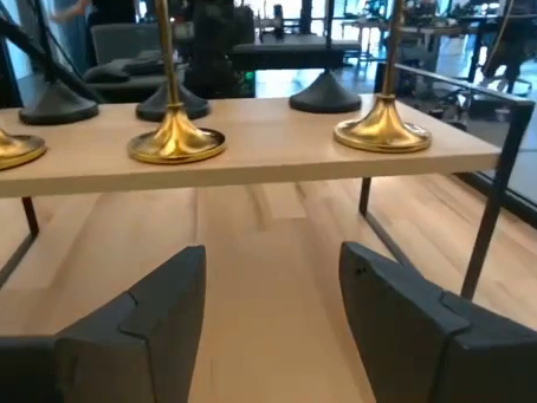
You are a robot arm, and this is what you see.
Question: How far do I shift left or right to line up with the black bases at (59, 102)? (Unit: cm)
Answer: Left by 17.8 centimetres.

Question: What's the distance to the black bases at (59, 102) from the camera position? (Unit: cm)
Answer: 35.3 centimetres.

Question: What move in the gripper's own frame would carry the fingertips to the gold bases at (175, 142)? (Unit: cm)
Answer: Left by 5.1 centimetres, then up by 0.1 centimetres, then forward by 14.2 centimetres.

